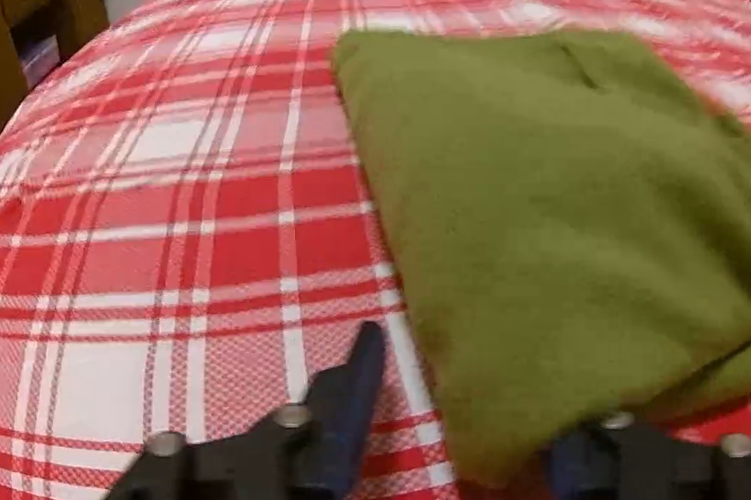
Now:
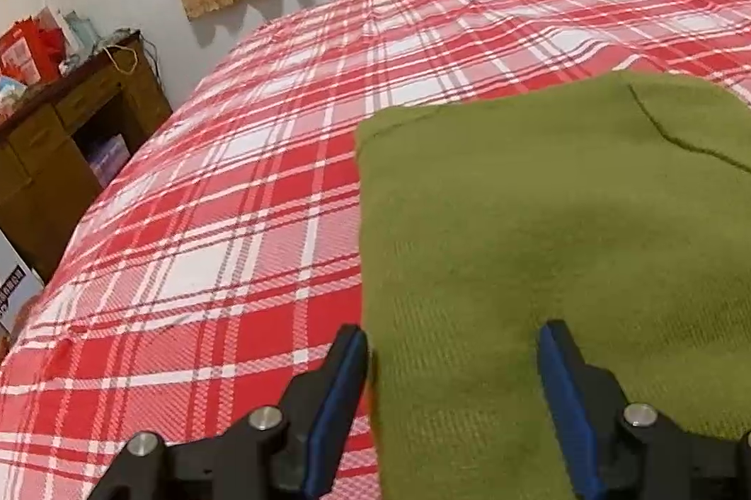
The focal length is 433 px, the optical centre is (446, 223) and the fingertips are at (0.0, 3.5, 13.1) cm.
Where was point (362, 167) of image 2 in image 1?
[346, 71]
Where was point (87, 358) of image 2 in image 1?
[40, 215]
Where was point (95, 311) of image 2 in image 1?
[51, 172]
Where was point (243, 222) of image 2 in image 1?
[220, 103]
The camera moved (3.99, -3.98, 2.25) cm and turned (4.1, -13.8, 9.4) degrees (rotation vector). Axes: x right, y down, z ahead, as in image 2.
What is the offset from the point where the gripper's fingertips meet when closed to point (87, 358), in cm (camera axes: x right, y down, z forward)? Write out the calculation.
In image 1: (40, 215)
Lens distortion: large, but it mostly cancels out here
With the camera's turn undone = (40, 215) rotated by (-4.1, 13.8, -9.4) degrees = (206, 293)
Shift in x = 206 − 87 = 119 px
Pixels from centre = 206 − 446 = -240 px
Depth = (focal length × move right − pixels from centre × move ahead) ÷ shift = (433 × 3.99 − (-240) × 2.25) ÷ 119 = (1727.67 − (-540)) ÷ 119 = 2267.67 ÷ 119 = 19.1 cm
Right of the camera ≈ -22.5 cm
Down from the camera ≈ 8.5 cm
Offset = (right, down, depth) − fingertips = (-22.5, 8.5, 19.1) − (0.0, 3.5, 13.1) = (-22.5, 5.0, 6.0) cm
Between the fingers? no
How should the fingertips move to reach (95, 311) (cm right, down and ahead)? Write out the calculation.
In image 1: (51, 172)
Lens distortion: too large to triangulate
Depth ≈ 22.1 cm
Right of the camera ≈ -24.2 cm
Down from the camera ≈ 6.1 cm
Offset = (right, down, depth) − fingertips = (-24.2, 6.1, 22.1) − (0.0, 3.5, 13.1) = (-24.2, 2.6, 9.0) cm
Between the fingers? no
